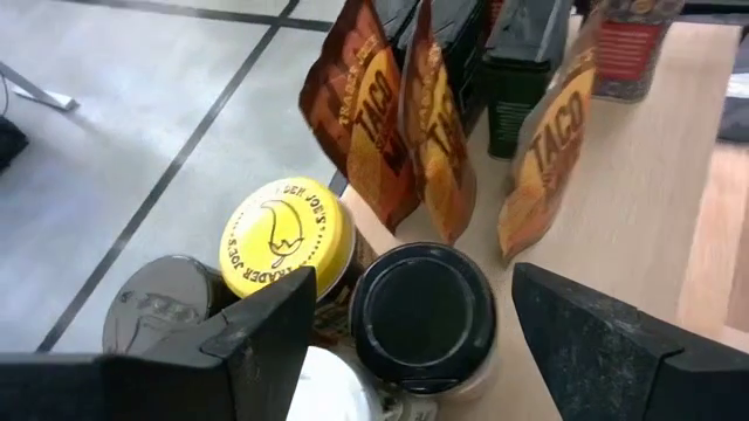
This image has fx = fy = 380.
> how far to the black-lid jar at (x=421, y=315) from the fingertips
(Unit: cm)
Roughly 1.2 cm.
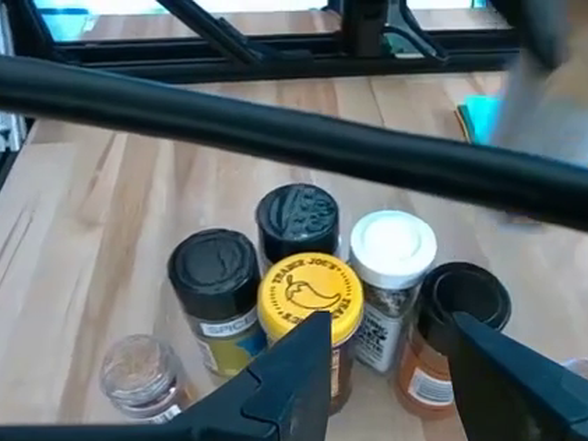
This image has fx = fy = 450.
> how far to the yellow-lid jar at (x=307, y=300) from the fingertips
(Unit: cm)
Roughly 10.1 cm.
